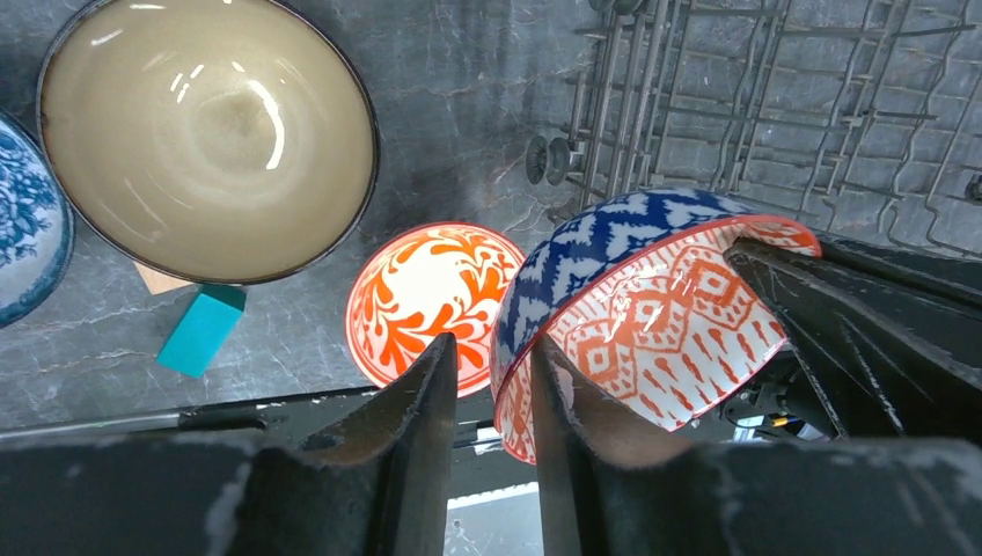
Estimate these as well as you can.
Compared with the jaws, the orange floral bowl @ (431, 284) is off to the left.
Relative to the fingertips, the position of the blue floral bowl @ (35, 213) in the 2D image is higher.
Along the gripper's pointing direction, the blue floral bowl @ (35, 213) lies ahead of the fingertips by 10 cm.
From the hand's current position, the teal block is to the left.
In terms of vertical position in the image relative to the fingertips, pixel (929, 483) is further down.
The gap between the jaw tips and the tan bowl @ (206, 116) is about 21 cm.
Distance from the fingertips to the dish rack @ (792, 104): 37 cm.
